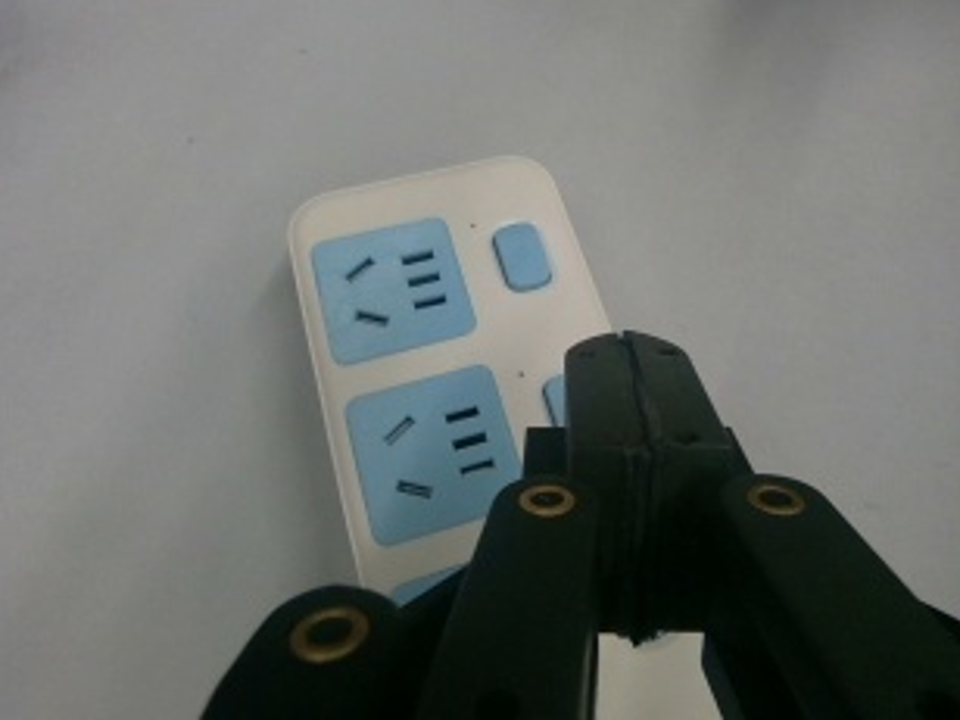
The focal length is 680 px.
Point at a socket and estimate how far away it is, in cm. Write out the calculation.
Location: (394, 300)
Edges: (322, 306), (458, 272)
Apparent size = sqrt((458 - 322)^2 + (306 - 272)^2) = 140 px
True size: about 3.3 cm
Distance = focal length * true size / apparent size = 680 * 3.3 / 140 = 16.0 cm
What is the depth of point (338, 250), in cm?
16.7
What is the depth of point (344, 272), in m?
0.17
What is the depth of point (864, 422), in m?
0.19
